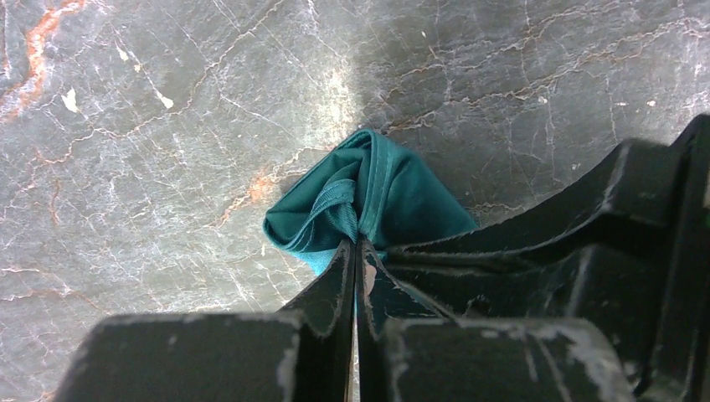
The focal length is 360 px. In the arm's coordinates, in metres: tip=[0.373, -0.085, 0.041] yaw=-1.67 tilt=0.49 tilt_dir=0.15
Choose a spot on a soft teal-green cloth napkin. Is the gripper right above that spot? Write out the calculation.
Soft teal-green cloth napkin: at (371, 193)
Where the gripper would land: (364, 215)
Error right in the image ≈ 0.006 m
Error up in the image ≈ 0.023 m
Image right, in the arm's axes = (cos(yaw), sin(yaw)) = (cos(-1.67), sin(-1.67)) = (-0.099, -0.995)
Image up, in the arm's axes = (-sin(yaw), cos(yaw)) = (0.995, -0.099)
Move = error right · image right + error up · image up = 0.006 · (-0.099, -0.995) + 0.023 · (0.995, -0.099) = (0.022, -0.008) m
New position = tip + move = (0.373, -0.085) + (0.022, -0.008) = (0.395, -0.093) m
Length of the move = √(0.022² + (-0.008)²) = 0.023 m
Lined up (within 0.02 m)? 0.023 ≥ 0.02, so no
